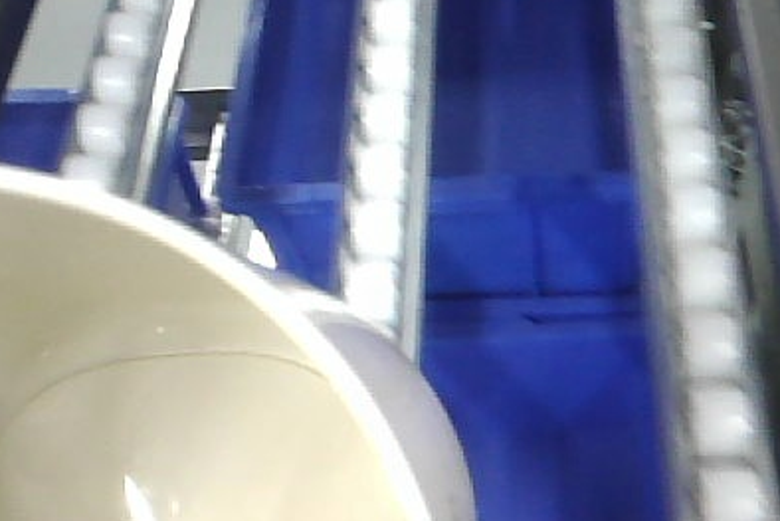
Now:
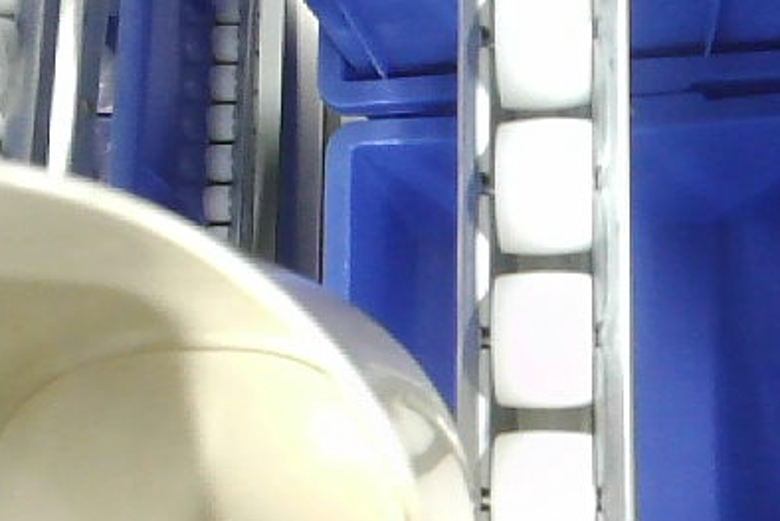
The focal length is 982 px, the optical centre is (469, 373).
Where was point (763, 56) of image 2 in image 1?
[569, 299]
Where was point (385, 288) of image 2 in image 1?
hidden
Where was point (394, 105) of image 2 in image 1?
hidden
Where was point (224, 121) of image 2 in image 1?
hidden
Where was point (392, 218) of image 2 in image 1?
hidden
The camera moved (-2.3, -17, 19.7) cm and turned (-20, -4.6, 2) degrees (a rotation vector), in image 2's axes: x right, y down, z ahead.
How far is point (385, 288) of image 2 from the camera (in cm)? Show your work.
Match in image 1: hidden, so can't triangulate
Depth by eye ≈ 65.5 cm
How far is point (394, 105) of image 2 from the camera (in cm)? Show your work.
Match in image 1: hidden, so can't triangulate
Depth by eye ≈ 60.7 cm
